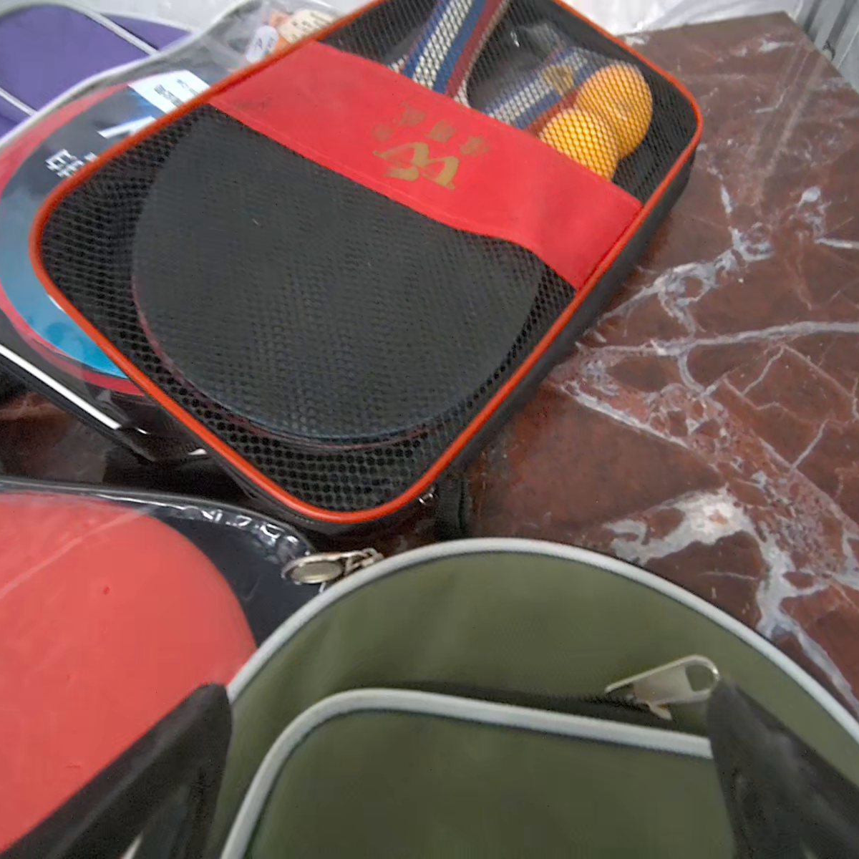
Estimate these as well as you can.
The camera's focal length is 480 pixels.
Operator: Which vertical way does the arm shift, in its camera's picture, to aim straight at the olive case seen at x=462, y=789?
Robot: Should be down.
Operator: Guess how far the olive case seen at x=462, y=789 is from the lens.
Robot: Looks like 11.4 cm.
